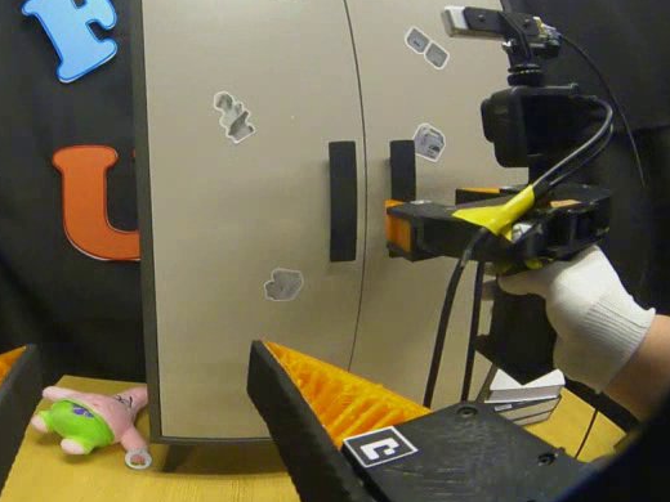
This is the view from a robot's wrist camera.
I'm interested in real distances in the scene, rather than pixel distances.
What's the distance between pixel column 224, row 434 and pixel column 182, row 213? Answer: 15.3 inches
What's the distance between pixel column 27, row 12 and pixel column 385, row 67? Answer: 34.2 inches
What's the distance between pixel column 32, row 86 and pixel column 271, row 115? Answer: 26.7 inches
